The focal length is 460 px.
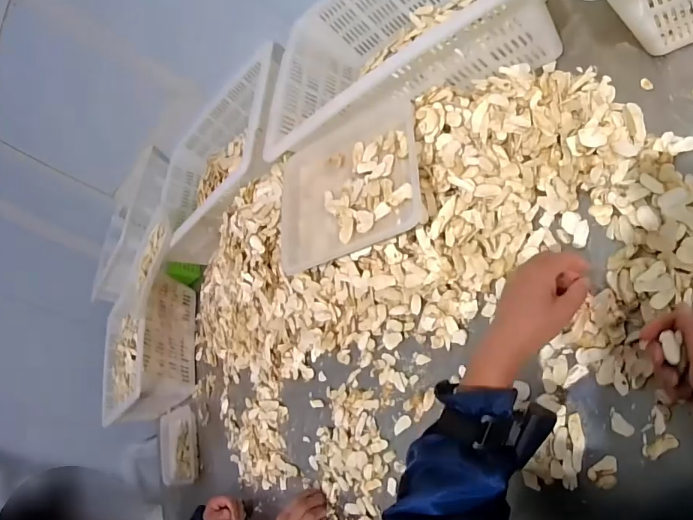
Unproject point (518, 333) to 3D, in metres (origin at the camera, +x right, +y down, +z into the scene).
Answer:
(0.155, 0.069, 0.397)

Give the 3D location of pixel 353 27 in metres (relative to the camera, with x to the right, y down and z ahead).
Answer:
(-0.012, -0.515, 0.948)

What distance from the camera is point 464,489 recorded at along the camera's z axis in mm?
365

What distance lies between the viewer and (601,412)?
1.375 ft

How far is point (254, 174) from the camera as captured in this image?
914 millimetres

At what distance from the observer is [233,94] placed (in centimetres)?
123.1

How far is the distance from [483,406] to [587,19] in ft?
1.951

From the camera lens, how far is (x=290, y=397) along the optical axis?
856 millimetres

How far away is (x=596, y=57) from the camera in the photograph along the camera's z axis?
54.6cm

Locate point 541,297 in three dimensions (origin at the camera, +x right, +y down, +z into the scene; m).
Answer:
(0.181, 0.037, 0.403)

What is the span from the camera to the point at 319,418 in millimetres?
772

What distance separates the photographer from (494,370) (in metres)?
0.394

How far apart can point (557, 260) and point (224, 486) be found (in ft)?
3.087

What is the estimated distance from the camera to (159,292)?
4.224 ft
